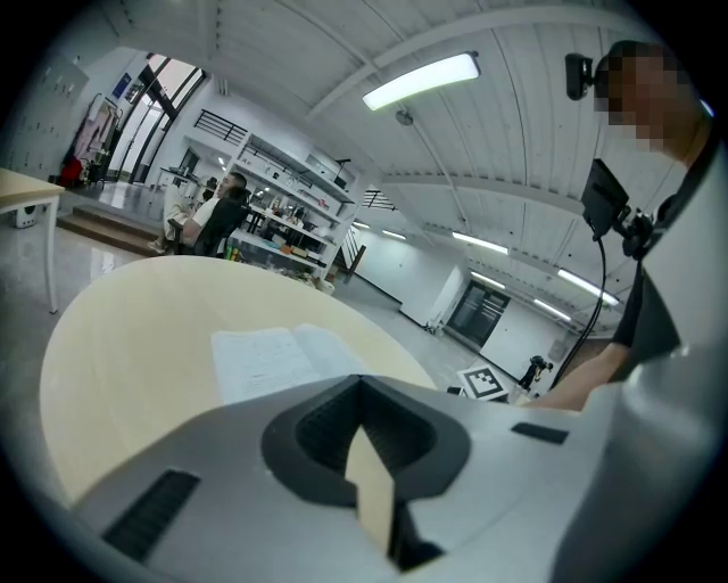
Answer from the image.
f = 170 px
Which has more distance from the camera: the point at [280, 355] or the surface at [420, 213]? The surface at [420, 213].
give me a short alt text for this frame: Fisheye view from a gripper over a round table in a bright, white-walled workspace with people nearby.
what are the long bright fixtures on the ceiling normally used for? They are used to light up the room.
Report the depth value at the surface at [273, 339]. Roughly 0.4 metres from the viewpoint.
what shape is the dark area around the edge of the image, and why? Rounded dark corners, from the fisheye lens
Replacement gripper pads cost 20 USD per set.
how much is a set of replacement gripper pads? A set of replacement gripper pads costs 20 USD.
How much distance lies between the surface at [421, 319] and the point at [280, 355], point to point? Roughly 5.3 metres in a straight line.
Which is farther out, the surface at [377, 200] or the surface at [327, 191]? The farther one is the surface at [377, 200].
